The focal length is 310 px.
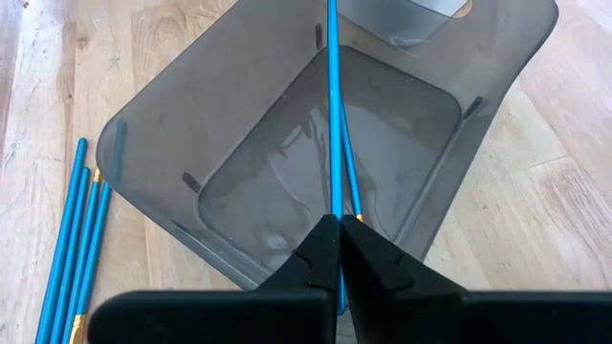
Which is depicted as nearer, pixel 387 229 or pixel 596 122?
pixel 387 229

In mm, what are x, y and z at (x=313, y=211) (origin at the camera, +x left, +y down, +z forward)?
(-4, 23, 195)

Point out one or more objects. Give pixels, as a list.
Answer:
- blue brush (333, 105)

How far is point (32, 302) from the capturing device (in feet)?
0.575

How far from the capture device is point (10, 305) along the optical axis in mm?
175

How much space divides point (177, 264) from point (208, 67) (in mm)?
114

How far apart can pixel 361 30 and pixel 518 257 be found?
19.0cm

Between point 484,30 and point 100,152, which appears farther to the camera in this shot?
point 484,30

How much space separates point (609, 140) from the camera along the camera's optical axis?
0.690 ft

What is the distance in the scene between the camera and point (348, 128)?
0.713ft

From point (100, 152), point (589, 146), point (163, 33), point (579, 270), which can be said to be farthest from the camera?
point (163, 33)

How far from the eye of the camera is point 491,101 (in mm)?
205

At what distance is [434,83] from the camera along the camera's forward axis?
0.753 feet

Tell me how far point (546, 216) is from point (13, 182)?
34.9 centimetres

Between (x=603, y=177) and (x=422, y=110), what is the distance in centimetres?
12.3

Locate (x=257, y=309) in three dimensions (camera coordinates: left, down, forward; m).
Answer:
(0.006, 0.015, 0.035)

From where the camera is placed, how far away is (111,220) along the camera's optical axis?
0.640 ft

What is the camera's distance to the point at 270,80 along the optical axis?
209mm
